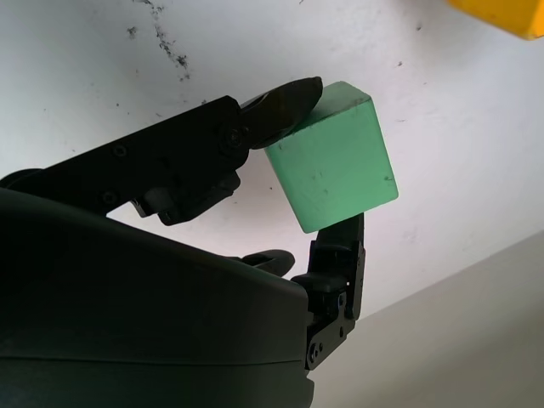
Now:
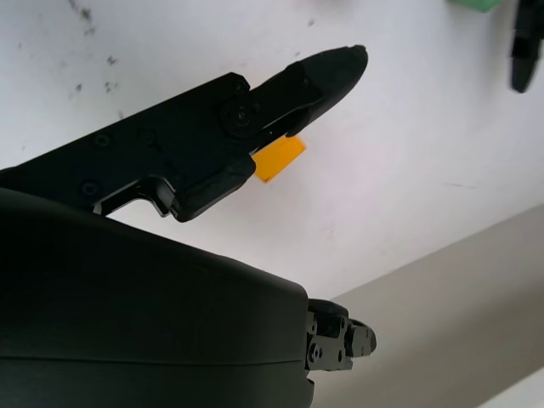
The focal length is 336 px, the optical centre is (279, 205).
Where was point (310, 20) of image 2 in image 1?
[418, 26]
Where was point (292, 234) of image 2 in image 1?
[376, 244]
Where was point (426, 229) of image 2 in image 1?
[516, 222]
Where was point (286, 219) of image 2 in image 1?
[372, 231]
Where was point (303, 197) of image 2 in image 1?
[391, 208]
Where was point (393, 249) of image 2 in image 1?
[478, 245]
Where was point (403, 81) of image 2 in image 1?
[517, 74]
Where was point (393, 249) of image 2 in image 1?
[477, 245]
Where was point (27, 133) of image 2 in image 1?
hidden
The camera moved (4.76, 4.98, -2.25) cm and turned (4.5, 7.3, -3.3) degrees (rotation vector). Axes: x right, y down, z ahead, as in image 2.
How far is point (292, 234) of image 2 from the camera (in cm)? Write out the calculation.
Same point in image 1: (376, 244)
Lens distortion: small
Corrected for the turn = (376, 244) rotated by (-4.5, -7.3, 3.3) degrees = (329, 274)
Disparity in y = 274 - 234 = 40 px
Pixels from centre = 274 - 205 = 69 px
Depth = (focal length * move down - pixels from centre * move ahead) / disparity = (336 * 4.98 - 69 * (-2.25)) / 40 = (1673.28 - (-155.25)) / 40 = 1828.53 / 40 = 45.7 cm
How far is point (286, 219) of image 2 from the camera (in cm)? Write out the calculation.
Same point in image 1: (372, 231)
Lens distortion: small
Corrected for the turn = (372, 231) rotated by (-4.5, -7.3, 3.3) degrees = (326, 261)
Disparity in y = 261 - 219 = 42 px
Pixels from centre = 261 - 205 = 56 px
Depth = (focal length * move down - pixels from centre * move ahead) / disparity = (336 * 4.98 - 56 * (-2.25)) / 42 = (1673.28 - (-126)) / 42 = 1799.28 / 42 = 42.8 cm
